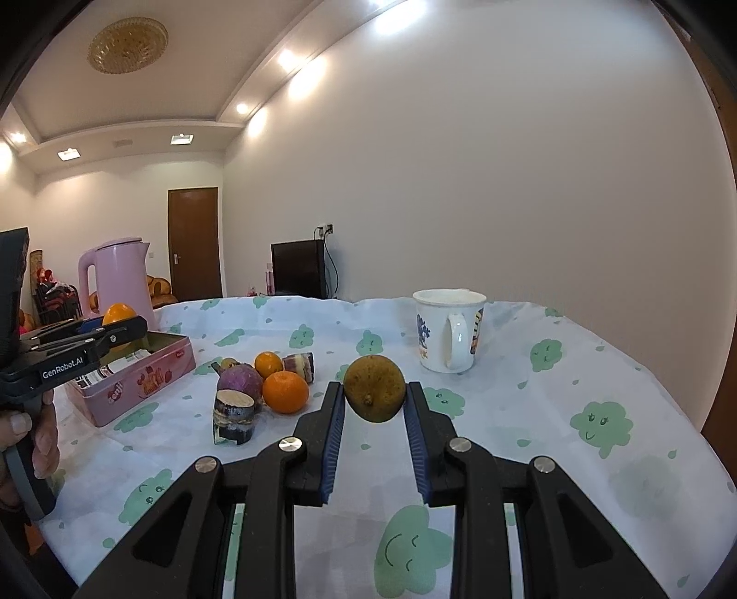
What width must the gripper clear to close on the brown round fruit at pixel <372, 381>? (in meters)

0.025 metres.

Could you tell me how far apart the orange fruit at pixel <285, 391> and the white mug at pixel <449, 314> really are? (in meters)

0.203 metres.

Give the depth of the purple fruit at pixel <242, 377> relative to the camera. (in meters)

0.254 metres.

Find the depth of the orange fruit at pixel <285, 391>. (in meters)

0.261 metres.

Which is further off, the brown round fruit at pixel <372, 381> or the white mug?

The white mug.

